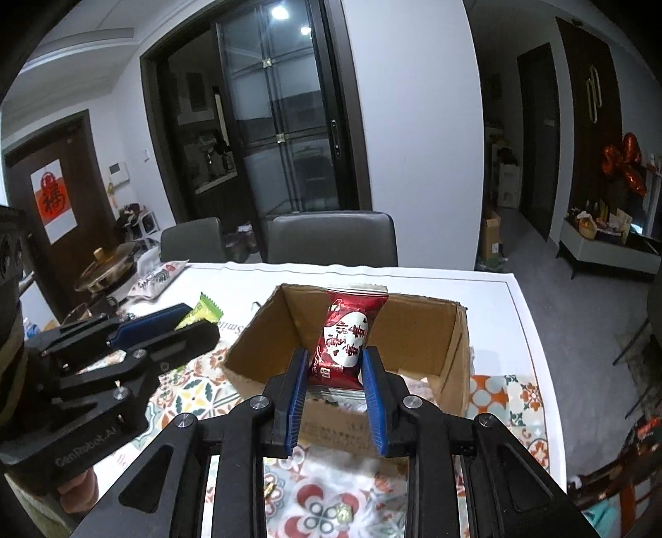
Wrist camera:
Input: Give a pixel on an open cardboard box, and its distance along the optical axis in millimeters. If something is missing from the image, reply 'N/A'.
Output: (447, 352), 301 mm
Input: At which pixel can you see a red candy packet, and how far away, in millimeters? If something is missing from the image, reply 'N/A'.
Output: (349, 334), 120 mm
